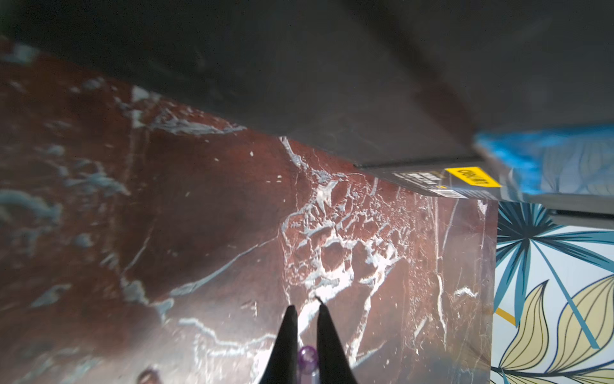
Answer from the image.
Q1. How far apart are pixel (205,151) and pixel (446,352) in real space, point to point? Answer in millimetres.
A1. Estimated: 402 millimetres.

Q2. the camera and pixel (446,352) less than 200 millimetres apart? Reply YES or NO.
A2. NO

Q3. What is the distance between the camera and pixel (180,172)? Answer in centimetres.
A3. Estimated at 10.2 centimetres.

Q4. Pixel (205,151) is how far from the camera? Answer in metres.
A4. Pixel (205,151) sits about 0.109 metres away.

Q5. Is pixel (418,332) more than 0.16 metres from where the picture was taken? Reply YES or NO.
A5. YES

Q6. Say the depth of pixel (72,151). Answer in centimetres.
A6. Approximately 8.0 centimetres.

